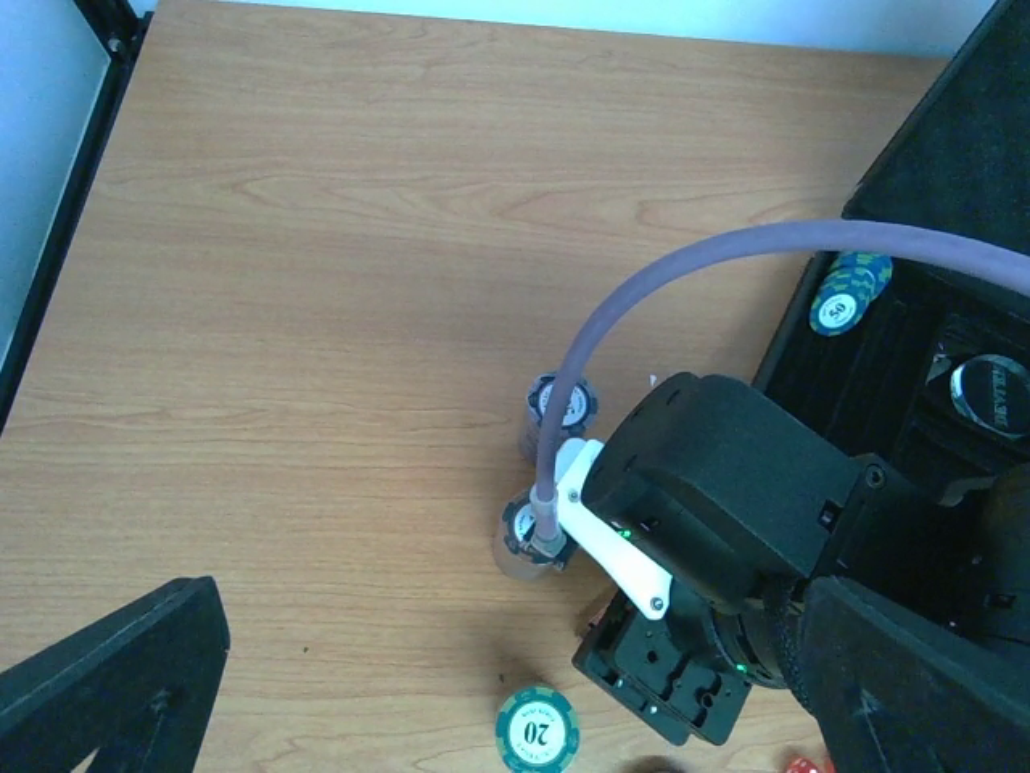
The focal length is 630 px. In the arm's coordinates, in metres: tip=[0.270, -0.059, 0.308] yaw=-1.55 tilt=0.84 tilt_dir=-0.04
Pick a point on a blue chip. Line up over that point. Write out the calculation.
Blue chip: pixel (538, 723)
Where the gripper would land: (477, 646)
Gap right in the picture ~ 0.028 m
Gap up in the picture ~ -0.035 m
Picture right, in the arm's axes = (cos(yaw), sin(yaw)) = (cos(-1.55), sin(-1.55)) = (0.021, -1.000)
Picture up, in the arm's axes = (-sin(yaw), cos(yaw)) = (1.000, 0.021)
Move = gap right * picture right + gap up * picture up = 0.028 * (0.021, -1.000) + (-0.035) * (1.000, 0.021) = (-0.034, -0.029) m
Goal = tip + move = (0.270, -0.059) + (-0.034, -0.029) = (0.236, -0.088) m
Distance to move = sqrt((-0.034)**2 + (-0.029)**2) = 0.045 m
Already lined up (within 0.02 m)? 0.045 >= 0.02, so no
